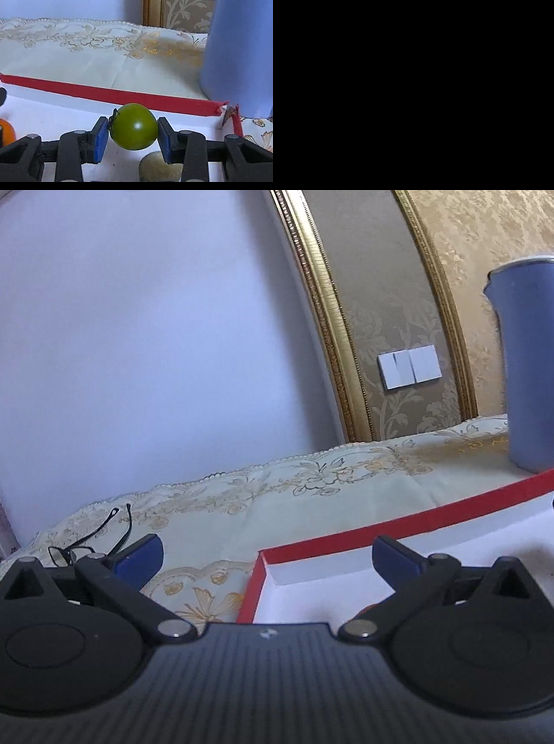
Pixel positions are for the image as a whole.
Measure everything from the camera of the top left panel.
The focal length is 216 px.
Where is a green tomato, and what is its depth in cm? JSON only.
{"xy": [135, 126], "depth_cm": 12.5}
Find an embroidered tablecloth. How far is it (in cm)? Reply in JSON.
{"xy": [83, 57], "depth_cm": 38.9}
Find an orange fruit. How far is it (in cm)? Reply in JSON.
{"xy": [6, 132], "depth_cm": 18.8}
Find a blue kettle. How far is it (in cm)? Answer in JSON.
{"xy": [263, 28], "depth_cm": 20.0}
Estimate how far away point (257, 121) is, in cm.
24.0
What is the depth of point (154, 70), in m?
0.35
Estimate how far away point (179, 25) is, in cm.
78.4
